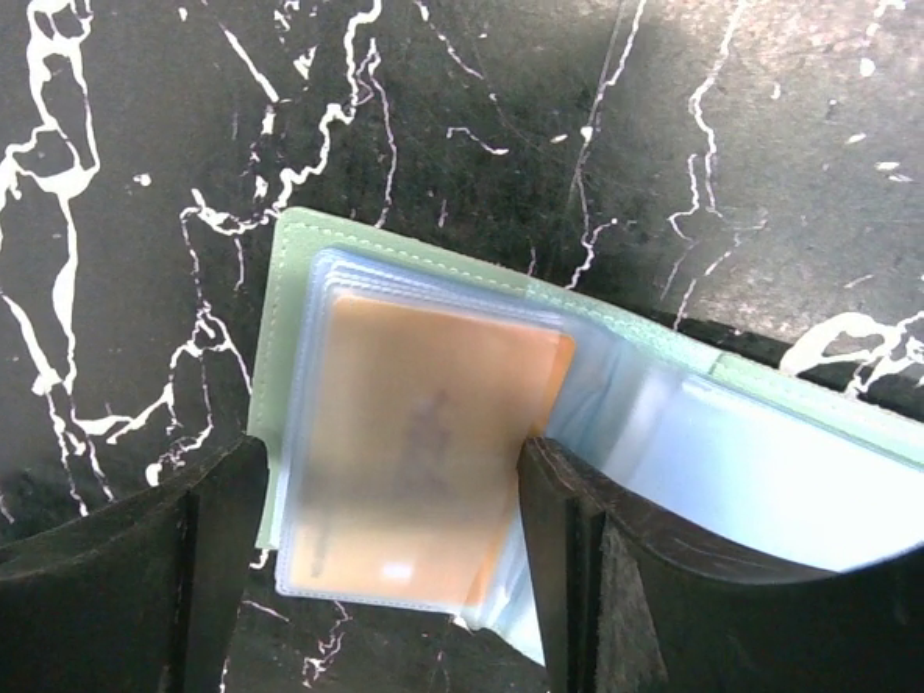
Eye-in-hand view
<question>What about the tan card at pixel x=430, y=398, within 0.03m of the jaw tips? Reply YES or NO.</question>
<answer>YES</answer>
